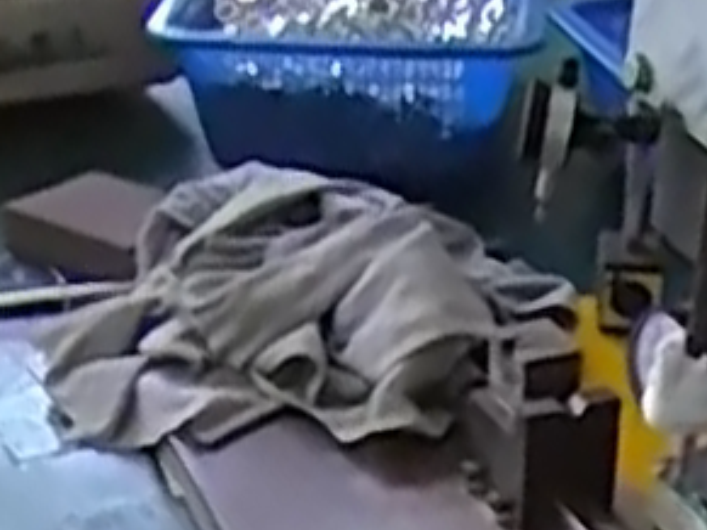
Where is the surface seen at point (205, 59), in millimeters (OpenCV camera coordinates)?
(-85, -118, 961)

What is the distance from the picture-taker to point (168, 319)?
29.81 inches

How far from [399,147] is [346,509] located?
0.378 m

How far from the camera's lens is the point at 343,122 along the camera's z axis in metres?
0.991

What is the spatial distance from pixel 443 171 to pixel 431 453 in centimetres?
34.2

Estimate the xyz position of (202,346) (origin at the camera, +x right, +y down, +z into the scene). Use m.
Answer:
(-0.066, 0.036, 0.735)

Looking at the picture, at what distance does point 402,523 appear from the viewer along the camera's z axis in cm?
63.7

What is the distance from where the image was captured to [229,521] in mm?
655

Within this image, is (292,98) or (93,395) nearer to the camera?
(93,395)

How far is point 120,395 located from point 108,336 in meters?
0.038

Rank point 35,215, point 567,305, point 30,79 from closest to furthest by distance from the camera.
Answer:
1. point 567,305
2. point 35,215
3. point 30,79

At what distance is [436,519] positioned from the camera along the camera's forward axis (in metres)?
0.639

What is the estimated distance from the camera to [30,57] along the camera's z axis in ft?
3.485

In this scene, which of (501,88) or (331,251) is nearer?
(331,251)

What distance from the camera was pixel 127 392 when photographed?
742mm

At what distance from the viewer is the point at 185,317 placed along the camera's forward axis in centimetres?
75.0

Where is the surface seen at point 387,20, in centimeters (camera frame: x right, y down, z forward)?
(2.2, -15.7, 107.0)

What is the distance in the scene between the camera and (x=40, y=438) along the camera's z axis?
0.743 metres

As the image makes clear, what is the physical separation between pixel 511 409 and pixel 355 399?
0.295 ft

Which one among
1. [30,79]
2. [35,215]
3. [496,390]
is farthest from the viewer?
[30,79]

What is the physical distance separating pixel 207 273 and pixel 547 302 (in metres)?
0.153

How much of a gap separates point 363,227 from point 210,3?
328 millimetres

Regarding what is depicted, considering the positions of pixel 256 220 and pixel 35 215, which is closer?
pixel 256 220
